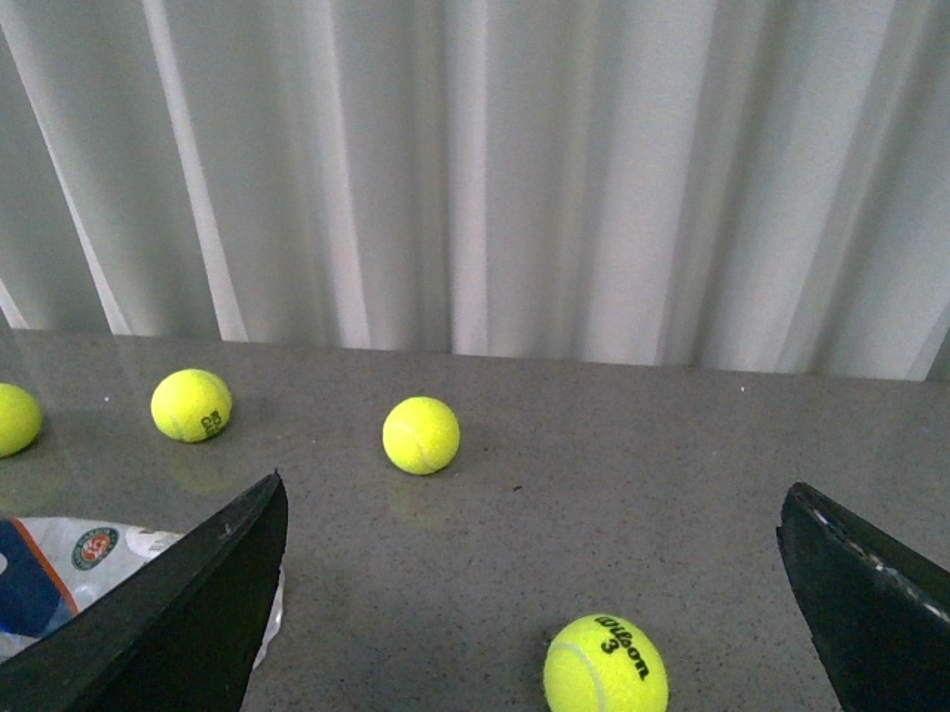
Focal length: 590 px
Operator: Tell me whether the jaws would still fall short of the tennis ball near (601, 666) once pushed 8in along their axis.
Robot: no
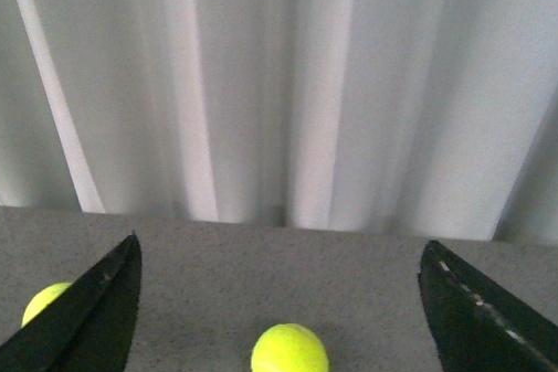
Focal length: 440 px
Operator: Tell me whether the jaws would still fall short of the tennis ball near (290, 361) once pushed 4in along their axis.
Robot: yes
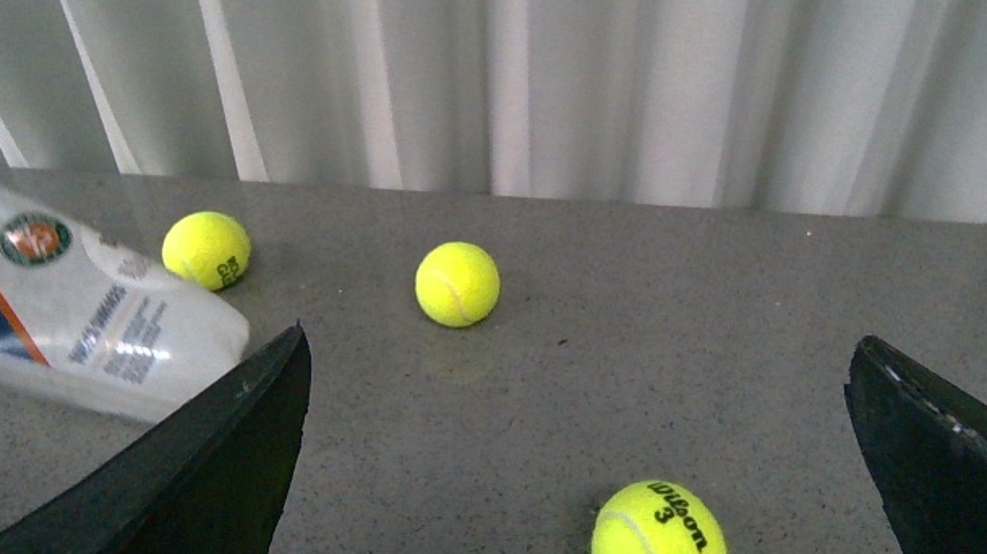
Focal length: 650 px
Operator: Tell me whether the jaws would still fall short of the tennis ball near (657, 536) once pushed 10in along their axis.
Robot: no
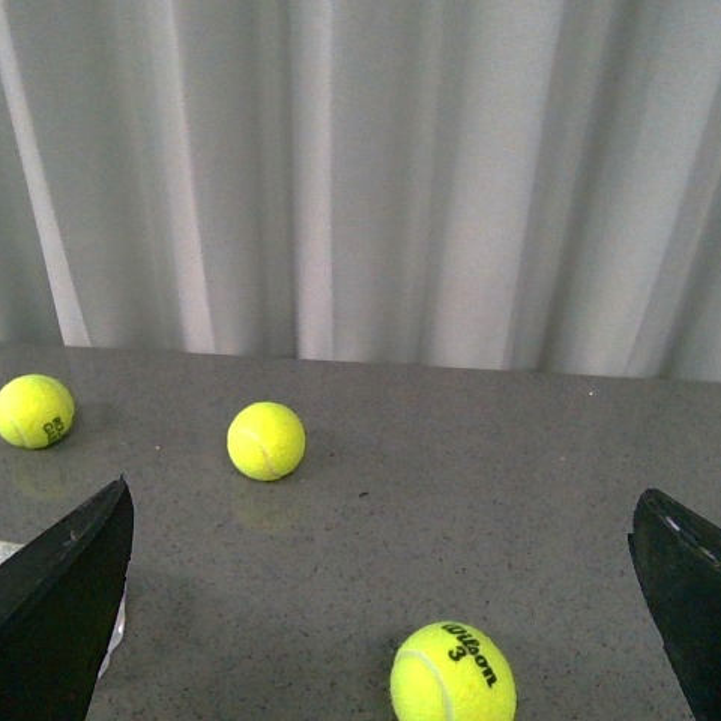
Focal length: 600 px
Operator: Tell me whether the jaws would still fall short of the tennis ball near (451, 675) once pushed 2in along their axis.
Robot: yes
